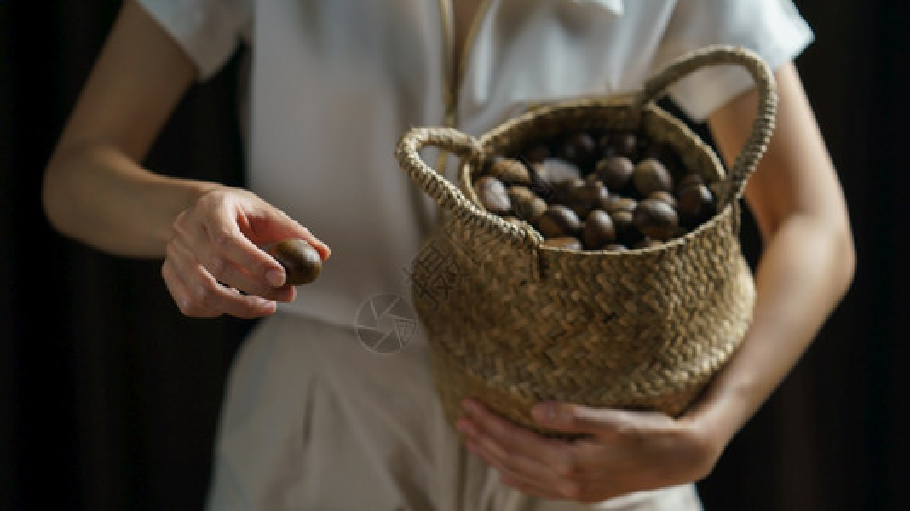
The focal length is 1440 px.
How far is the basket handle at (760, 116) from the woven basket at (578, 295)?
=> ~17.8 cm
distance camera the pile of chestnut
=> ~97.8 cm
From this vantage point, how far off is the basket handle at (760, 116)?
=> ~97.8 cm
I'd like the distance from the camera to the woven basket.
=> ~94.2 cm
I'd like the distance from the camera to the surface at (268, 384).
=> ~114.2 cm
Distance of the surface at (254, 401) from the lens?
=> ~114.7 cm
